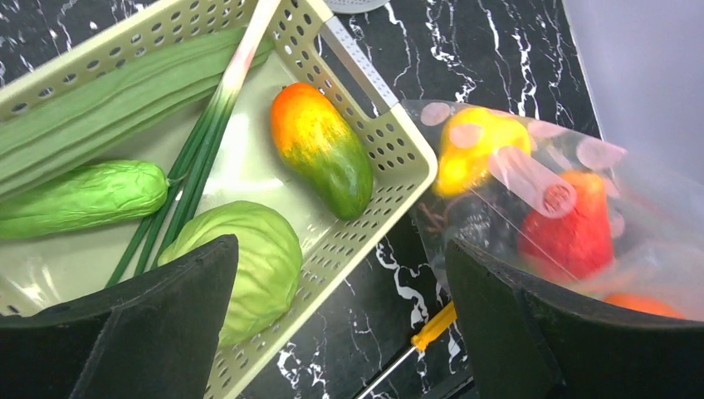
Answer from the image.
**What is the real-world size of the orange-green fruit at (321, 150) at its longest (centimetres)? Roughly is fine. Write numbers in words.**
eleven centimetres

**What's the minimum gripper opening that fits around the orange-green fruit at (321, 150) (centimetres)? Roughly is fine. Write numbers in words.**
six centimetres

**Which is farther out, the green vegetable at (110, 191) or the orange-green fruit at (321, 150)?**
the orange-green fruit

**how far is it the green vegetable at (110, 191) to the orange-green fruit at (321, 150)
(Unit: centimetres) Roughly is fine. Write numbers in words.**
fifteen centimetres

